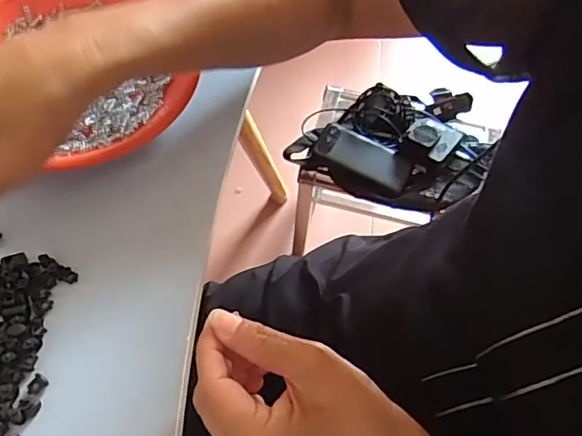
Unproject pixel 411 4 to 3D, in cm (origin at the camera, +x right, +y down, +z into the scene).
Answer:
(7.6, -13.5, 33.5)

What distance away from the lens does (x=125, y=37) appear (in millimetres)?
303

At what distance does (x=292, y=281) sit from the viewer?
0.515m

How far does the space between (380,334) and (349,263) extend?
0.347 feet

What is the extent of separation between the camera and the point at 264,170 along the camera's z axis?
108.0cm

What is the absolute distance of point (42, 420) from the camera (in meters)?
0.300

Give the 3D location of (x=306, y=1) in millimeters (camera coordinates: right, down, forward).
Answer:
(11, -153, 377)

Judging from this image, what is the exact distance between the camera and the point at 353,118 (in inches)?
33.70

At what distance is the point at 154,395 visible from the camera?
313 millimetres

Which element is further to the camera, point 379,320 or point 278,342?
point 379,320

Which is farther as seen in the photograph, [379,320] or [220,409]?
[379,320]

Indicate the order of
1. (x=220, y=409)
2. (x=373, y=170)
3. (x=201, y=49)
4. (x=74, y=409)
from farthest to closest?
(x=373, y=170), (x=201, y=49), (x=74, y=409), (x=220, y=409)

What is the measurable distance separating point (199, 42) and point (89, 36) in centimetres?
7.0

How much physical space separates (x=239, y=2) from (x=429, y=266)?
23.6 centimetres

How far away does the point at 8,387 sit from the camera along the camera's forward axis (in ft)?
1.012

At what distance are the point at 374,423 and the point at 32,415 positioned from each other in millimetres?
192

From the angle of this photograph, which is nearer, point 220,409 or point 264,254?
point 220,409

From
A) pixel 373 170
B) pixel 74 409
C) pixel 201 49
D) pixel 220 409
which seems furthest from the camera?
pixel 373 170

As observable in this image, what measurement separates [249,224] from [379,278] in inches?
28.42

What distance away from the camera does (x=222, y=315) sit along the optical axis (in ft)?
0.970

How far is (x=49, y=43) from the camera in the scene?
0.289 m

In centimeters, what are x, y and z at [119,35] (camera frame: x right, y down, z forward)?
(-9.8, -10.4, 30.3)

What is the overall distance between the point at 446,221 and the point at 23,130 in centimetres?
32.5
